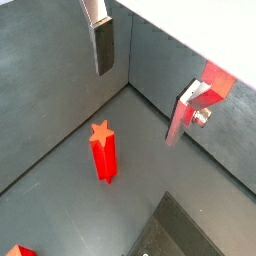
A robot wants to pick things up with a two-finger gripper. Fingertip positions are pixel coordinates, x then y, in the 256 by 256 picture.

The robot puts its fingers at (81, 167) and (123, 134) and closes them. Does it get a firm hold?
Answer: Yes

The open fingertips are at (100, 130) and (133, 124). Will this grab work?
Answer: No

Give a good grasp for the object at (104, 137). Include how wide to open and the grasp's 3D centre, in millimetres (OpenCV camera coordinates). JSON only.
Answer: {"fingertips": [[85, 153], [120, 142]], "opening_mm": 57, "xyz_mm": [-34, 22, 246]}

